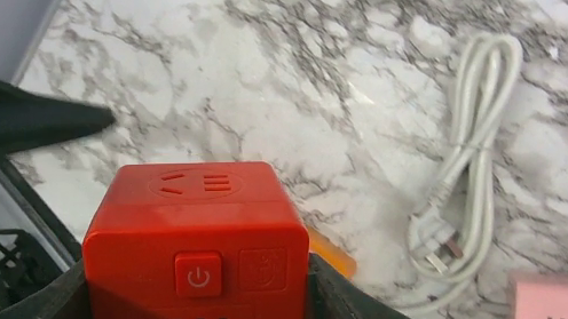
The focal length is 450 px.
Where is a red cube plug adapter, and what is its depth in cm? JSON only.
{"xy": [196, 247], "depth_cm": 11.4}
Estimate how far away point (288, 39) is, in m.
0.402
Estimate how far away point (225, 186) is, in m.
0.138
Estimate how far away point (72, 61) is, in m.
0.525
